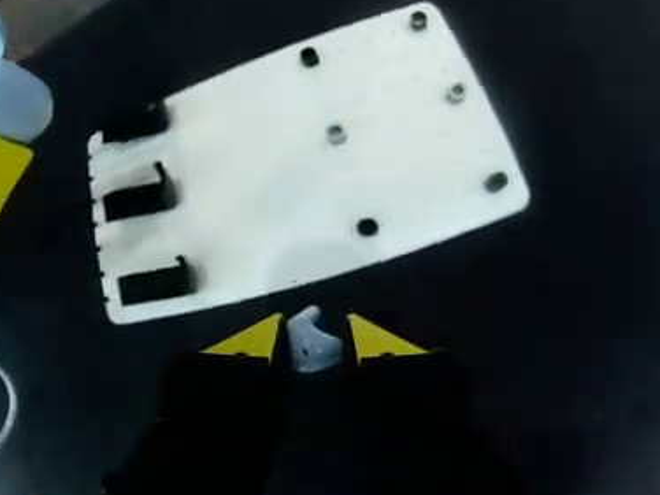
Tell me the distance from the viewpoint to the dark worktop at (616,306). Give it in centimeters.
18.8cm
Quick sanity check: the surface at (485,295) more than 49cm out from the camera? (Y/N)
N
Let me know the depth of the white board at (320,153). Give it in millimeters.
223mm
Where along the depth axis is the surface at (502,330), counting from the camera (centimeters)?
20.2cm
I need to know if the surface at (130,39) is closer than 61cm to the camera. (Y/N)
Y
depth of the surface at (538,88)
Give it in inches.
8.1in
